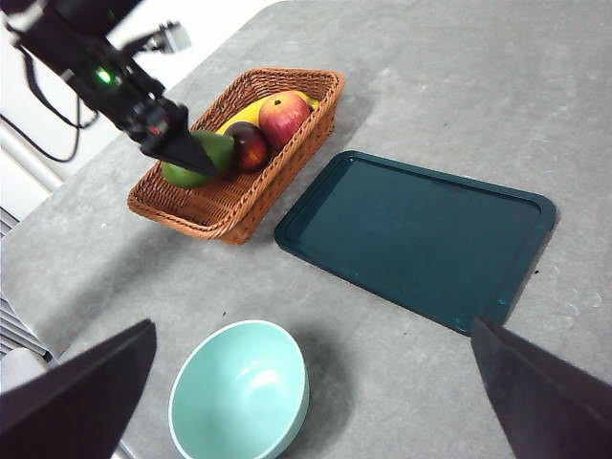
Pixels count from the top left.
fingertip-to-dark teal tray seen at (415, 234) distance	34.1 centimetres
